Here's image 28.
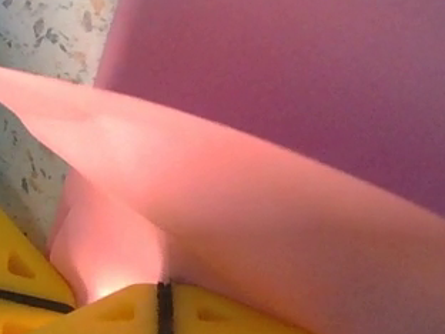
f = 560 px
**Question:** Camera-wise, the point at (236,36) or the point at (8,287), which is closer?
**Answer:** The point at (236,36).

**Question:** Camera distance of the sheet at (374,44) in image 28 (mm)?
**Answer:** 67 mm.

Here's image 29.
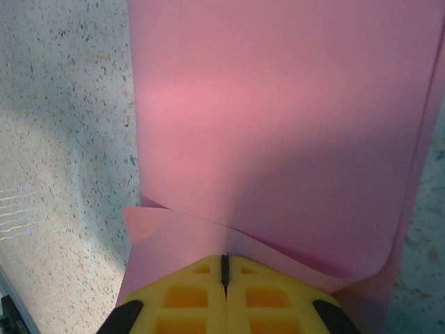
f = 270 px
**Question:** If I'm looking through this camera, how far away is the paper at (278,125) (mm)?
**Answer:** 74 mm.

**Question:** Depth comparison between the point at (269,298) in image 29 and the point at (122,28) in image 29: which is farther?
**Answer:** The point at (122,28) in image 29.

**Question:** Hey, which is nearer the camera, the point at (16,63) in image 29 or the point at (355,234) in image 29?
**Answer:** The point at (355,234) in image 29.

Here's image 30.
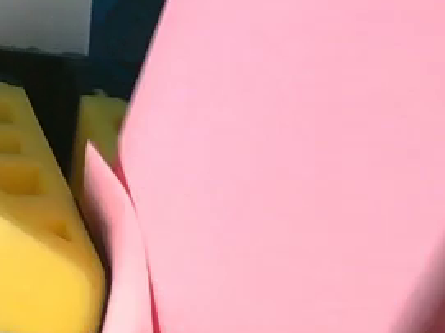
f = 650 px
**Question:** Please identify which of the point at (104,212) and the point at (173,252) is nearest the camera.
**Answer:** The point at (173,252).

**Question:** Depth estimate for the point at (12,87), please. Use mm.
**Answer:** 151 mm.

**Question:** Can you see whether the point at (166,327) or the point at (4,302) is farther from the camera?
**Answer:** The point at (4,302).

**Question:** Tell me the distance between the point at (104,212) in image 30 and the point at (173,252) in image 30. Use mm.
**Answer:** 36 mm.

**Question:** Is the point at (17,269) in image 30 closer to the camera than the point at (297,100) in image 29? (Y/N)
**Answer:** N.

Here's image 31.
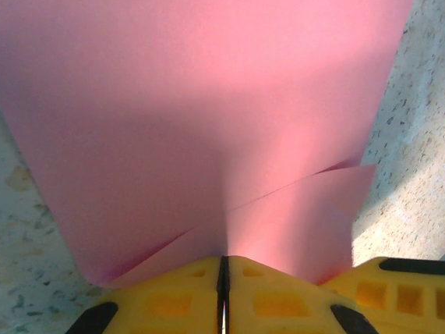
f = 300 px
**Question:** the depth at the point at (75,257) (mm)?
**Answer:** 63 mm.

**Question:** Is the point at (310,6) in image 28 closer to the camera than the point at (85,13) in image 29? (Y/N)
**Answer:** Y.

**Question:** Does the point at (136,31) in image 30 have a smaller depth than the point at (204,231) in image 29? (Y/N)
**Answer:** N.

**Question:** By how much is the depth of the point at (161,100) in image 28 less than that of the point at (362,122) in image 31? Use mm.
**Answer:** 21 mm.

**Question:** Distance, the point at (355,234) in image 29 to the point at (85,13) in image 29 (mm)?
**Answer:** 151 mm.

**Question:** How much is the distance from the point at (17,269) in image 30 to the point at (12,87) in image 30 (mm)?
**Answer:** 54 mm.

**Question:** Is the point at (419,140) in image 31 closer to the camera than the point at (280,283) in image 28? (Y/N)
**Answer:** N.

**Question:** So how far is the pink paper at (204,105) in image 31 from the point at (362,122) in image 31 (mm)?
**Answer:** 69 mm.

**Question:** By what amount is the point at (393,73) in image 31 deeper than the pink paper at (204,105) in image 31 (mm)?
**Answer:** 42 mm.

